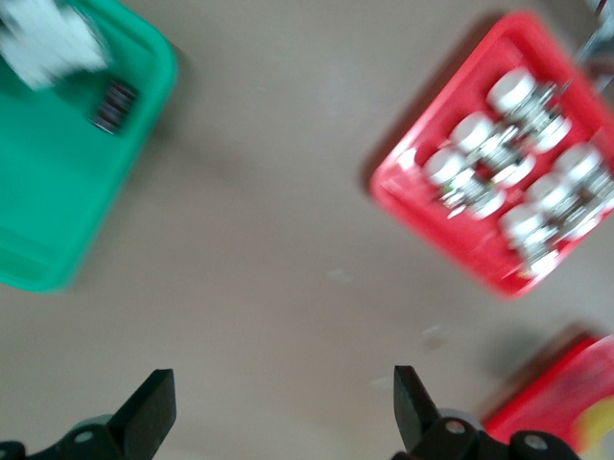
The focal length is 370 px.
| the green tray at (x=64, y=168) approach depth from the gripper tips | 10.0 inches |
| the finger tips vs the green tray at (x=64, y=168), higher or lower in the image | lower |
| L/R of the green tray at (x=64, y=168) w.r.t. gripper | left |
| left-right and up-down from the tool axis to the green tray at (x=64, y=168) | left by 10.3 inches, up by 4.5 inches |
